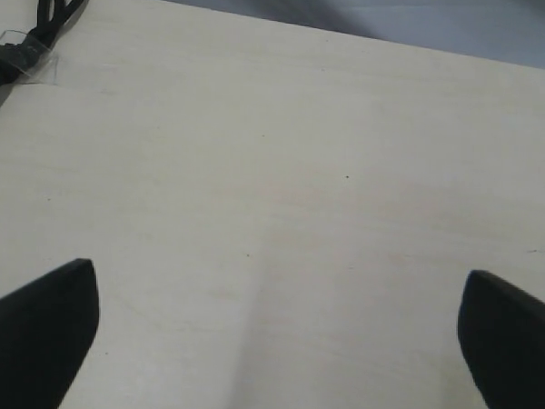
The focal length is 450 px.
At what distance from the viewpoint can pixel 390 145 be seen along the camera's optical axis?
13.24 inches

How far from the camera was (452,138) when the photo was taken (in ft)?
1.127

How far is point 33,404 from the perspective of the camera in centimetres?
9.4

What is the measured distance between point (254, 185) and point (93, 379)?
5.91 inches

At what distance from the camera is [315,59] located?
0.375 metres

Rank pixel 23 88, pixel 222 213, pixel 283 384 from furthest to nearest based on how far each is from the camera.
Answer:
pixel 23 88 > pixel 222 213 > pixel 283 384

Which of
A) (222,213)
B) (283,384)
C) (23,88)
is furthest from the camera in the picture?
(23,88)

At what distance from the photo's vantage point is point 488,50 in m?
0.693

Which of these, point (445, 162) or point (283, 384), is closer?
point (283, 384)

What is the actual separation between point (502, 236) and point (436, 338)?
0.293 feet

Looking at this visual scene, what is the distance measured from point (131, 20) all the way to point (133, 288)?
0.794 ft

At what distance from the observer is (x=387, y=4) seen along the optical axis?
0.663 meters

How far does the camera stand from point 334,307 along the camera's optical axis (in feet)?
0.895

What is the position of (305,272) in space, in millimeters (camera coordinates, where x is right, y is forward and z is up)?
(21, 282, -42)

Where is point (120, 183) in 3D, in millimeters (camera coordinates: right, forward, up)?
(-104, 304, 15)

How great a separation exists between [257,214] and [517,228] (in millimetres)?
177

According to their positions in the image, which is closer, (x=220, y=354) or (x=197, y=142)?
(x=220, y=354)

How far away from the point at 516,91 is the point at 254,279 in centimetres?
27.3

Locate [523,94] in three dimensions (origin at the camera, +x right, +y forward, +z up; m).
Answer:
(0.208, 0.372, 0.091)

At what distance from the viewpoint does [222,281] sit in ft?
0.903

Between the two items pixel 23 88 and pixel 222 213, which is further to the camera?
pixel 23 88

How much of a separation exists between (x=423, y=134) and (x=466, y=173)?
0.141 feet

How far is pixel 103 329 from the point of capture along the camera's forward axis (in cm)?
25.7
